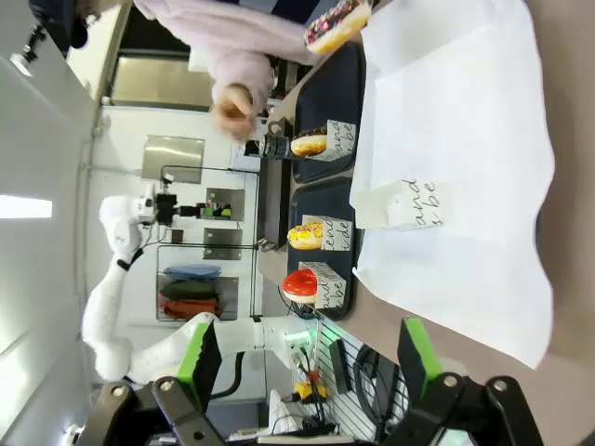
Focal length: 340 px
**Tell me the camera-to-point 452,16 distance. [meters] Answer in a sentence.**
Seen from the camera, point 452,16 lies at a depth of 0.31 m.

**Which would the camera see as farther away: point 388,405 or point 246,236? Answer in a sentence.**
Checking point 388,405 against point 246,236, the farther from the camera turns out to be point 246,236.

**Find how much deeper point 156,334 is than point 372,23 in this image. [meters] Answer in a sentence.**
Subtracting the depth of point 372,23 from that of point 156,334 gives 3.21 m.

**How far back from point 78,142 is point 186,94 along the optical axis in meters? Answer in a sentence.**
From the camera, point 186,94 is more distant than point 78,142 by 0.63 m.

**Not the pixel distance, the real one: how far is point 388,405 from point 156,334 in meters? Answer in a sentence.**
In the real scene, point 388,405 and point 156,334 are separated by 3.71 m, point to point.

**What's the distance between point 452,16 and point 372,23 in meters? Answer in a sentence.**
The Euclidean distance from point 452,16 to point 372,23 measures 0.17 m.

